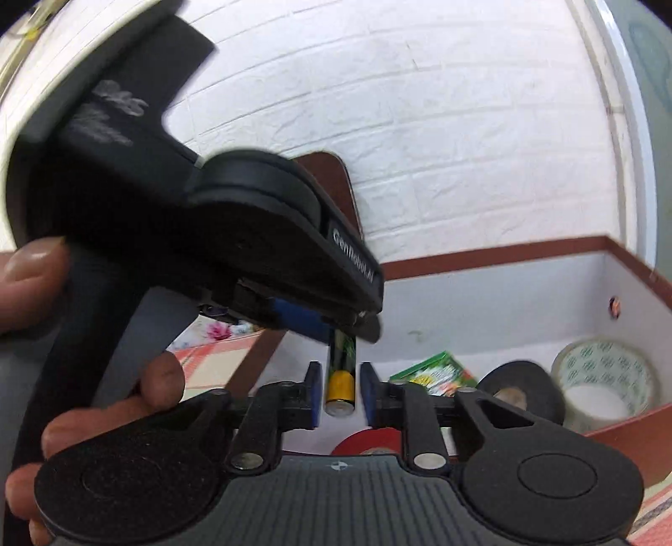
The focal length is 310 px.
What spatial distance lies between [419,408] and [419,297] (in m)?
0.209

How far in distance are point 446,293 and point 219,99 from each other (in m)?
0.443

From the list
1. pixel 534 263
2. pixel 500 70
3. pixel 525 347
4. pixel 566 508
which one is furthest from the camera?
pixel 500 70

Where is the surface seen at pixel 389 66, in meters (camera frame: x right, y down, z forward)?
(0.068, -0.332, 0.361)

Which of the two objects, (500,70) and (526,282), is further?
(500,70)

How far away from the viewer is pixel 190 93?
393 mm

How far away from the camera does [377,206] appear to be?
441 millimetres

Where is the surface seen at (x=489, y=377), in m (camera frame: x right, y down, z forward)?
(0.104, 0.058, 0.198)

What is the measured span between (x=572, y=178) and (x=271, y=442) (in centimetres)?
55.4

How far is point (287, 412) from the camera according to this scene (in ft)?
0.282

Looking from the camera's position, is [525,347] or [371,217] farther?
[371,217]

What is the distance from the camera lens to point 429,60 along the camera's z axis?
1.147 feet

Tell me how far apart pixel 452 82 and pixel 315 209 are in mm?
427

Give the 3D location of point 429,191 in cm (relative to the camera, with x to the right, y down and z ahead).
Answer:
(12.8, -15.2, 42.5)

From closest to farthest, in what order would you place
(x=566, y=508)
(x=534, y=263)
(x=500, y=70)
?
(x=566, y=508), (x=534, y=263), (x=500, y=70)

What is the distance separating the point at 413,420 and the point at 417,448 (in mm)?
13

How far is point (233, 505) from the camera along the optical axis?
42mm

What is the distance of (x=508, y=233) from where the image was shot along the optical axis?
1.416 ft

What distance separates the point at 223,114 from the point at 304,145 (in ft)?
0.487

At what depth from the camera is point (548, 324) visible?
256mm

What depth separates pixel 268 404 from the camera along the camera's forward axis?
0.262 feet

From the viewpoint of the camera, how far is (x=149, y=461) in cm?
4.9
